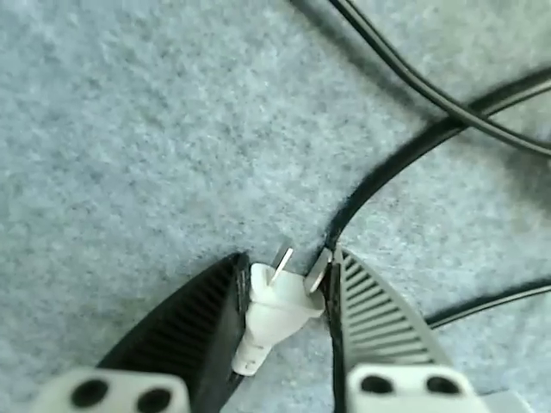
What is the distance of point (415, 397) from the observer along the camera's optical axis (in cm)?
7.2

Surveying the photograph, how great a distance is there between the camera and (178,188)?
0.361ft

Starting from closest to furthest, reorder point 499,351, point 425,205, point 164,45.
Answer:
1. point 164,45
2. point 425,205
3. point 499,351

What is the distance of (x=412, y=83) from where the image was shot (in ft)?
0.307

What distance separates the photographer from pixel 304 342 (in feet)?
0.458

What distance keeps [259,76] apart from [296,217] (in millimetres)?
42

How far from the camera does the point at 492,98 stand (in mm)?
100

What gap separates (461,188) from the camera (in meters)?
0.111

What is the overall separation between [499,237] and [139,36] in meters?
0.115

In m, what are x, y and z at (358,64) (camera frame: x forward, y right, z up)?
(0.096, 0.020, 0.035)

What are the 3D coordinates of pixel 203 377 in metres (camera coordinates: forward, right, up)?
(0.082, -0.015, -0.036)

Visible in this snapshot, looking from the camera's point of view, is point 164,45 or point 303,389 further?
point 303,389

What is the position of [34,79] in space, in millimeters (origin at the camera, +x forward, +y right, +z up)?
(96, -59, 31)

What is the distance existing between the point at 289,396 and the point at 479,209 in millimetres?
100

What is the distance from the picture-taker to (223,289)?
107mm

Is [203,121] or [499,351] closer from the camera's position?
[203,121]

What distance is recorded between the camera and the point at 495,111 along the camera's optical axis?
100mm

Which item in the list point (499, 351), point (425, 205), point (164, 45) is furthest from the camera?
point (499, 351)

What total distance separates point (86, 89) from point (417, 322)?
0.099 m

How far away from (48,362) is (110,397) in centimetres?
9.0

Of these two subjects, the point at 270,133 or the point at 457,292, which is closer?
the point at 270,133

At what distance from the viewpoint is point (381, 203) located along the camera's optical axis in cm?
11.5

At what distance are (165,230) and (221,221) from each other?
1.7cm
